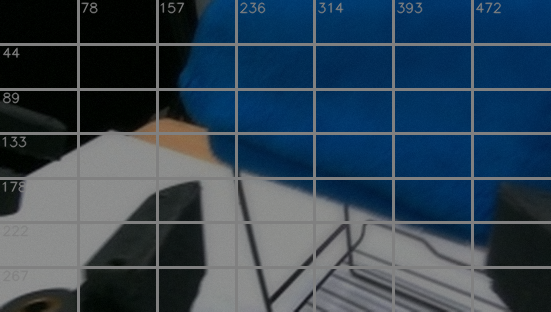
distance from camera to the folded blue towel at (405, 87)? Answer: 143 mm.
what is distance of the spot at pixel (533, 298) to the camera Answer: 75 mm.
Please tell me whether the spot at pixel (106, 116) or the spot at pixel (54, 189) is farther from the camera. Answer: The spot at pixel (106, 116).
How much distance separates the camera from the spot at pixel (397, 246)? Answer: 431 mm.
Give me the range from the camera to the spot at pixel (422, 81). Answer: 140 mm.
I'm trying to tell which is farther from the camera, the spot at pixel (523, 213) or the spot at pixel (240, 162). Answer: The spot at pixel (240, 162).
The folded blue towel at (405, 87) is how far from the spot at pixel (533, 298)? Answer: 83 mm.
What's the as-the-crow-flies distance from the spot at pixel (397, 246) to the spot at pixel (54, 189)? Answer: 467 mm.
